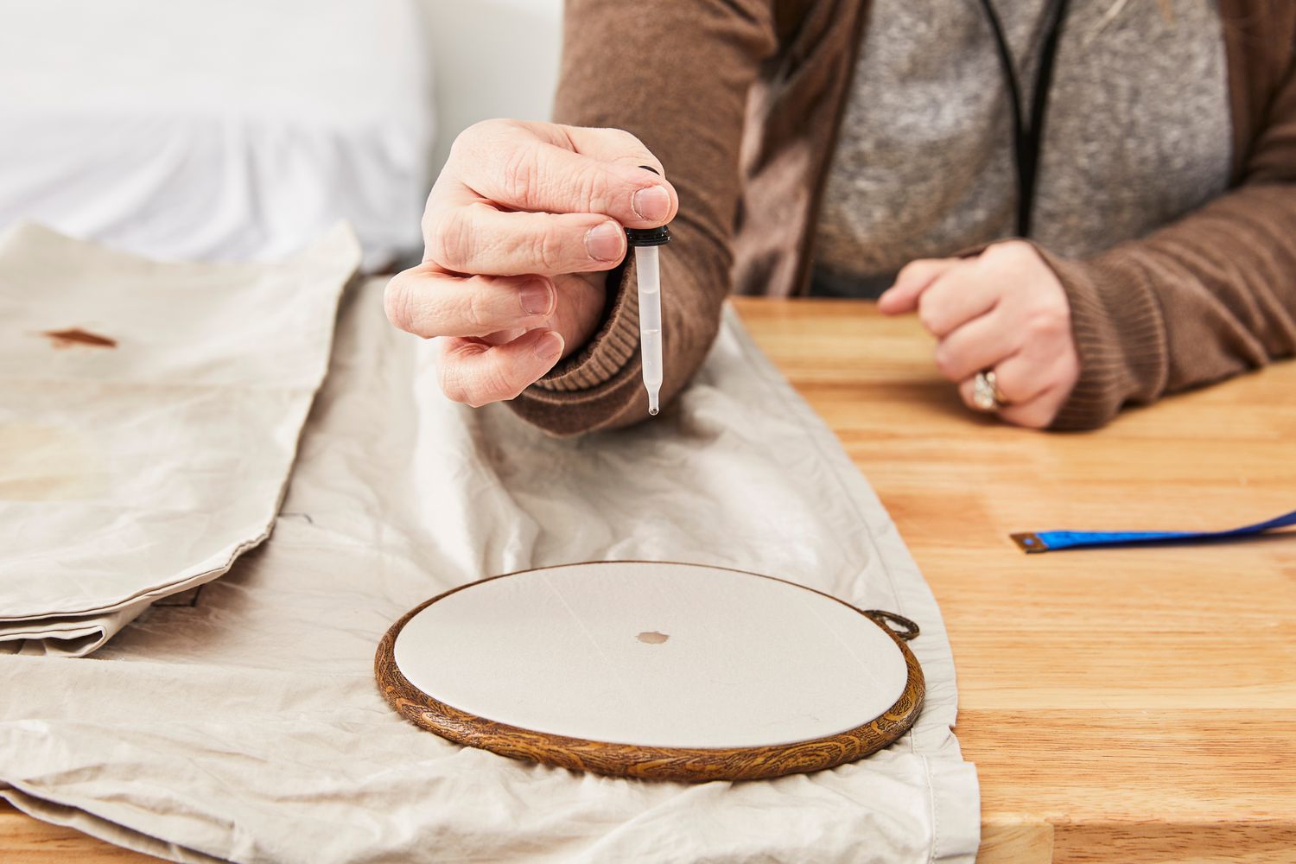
length (the wooden embroidery hoop) (millimetres) = 195
the wooden embroidery hoop distance to camera (millimetres) = 570
